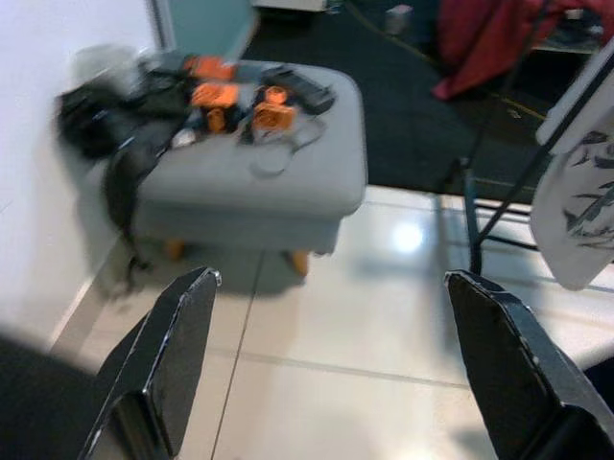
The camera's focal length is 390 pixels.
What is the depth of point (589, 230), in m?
0.779
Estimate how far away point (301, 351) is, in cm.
86.4
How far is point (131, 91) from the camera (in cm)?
74.2
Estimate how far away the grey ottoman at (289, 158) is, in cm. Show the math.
True span ≈ 36.2 cm
Edge pixels: (183, 147), (364, 166)
Apparent span = sqrt((364 - 183)^2 + (166 - 147)^2) = 182 px
Distance from the camera = focal length * true span / apparent span = 390 * 36.2 / 182 = 77.6 cm
